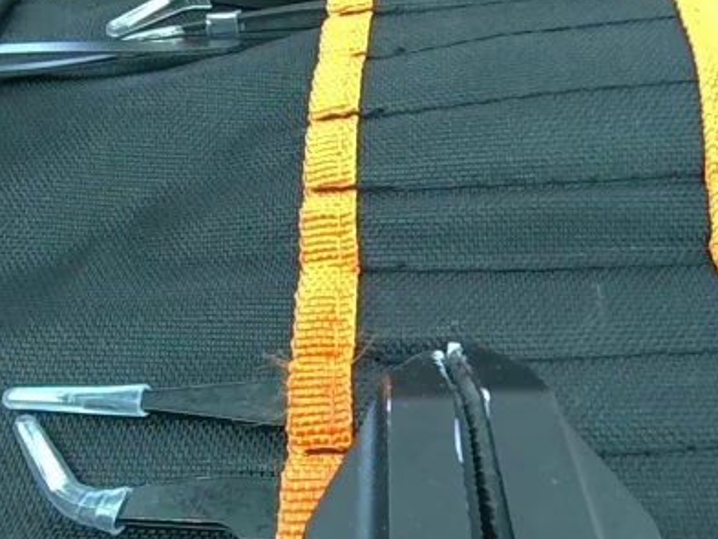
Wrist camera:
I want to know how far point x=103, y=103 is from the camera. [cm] Its depth is about 15.4 centimetres.
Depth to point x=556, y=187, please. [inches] It's about 4.7 inches away.
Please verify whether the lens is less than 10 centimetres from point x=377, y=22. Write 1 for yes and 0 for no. 0
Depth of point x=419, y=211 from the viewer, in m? That's 0.121 metres.
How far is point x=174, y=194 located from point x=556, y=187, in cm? Best guess: 6.9 centimetres.
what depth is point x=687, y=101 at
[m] The camera is 0.123 metres from point x=687, y=101.
